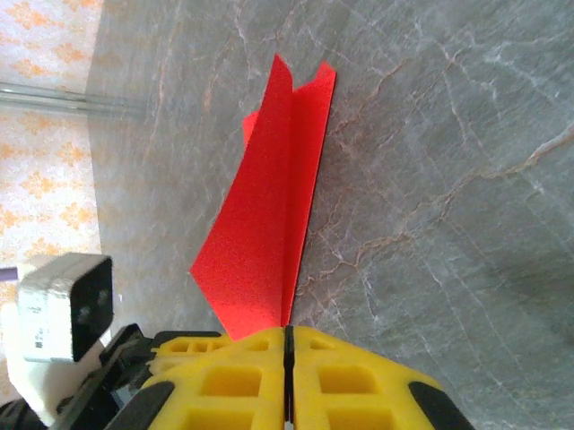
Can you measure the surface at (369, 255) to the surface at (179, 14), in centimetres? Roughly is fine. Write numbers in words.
twenty-seven centimetres
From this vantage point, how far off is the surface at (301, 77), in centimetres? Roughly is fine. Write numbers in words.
seventeen centimetres
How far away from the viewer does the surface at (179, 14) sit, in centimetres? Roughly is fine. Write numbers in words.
thirty centimetres
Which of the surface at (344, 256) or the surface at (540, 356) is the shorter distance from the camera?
the surface at (540, 356)
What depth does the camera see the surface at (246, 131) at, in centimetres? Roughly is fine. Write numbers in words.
twenty-two centimetres
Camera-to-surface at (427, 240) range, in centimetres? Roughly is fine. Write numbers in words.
thirteen centimetres
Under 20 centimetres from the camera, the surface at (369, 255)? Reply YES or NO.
YES
